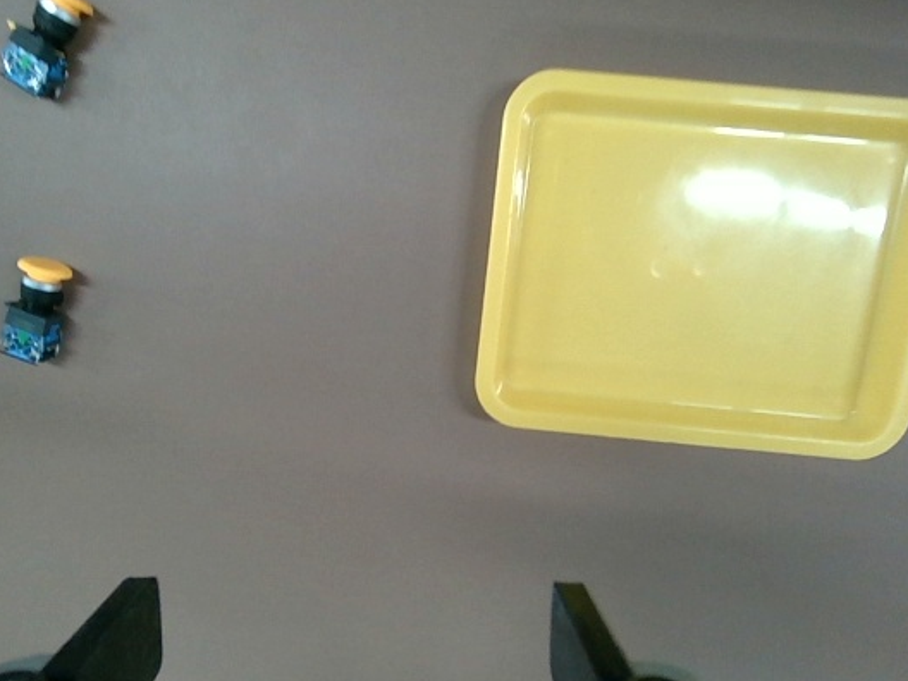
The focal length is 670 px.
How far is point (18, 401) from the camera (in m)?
0.567
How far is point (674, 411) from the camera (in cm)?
53.4
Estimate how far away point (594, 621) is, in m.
0.128
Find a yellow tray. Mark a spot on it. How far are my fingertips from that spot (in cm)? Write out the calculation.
Where the fingertips would meet: at (363, 595), depth: about 16.4 cm
Yellow tray: at (717, 265), depth: about 51.7 cm
Forward = object depth - fingertip depth = 51.7 - 16.4 = 35.3 cm
Right of the fingertips: about 25.4 cm
Down from the fingertips: about -12.8 cm
Distance = sqrt(forward^2 + right^2 + down^2) = sqrt(35.3^2 + 25.4^2 + (-12.8)^2) = 45.3 cm
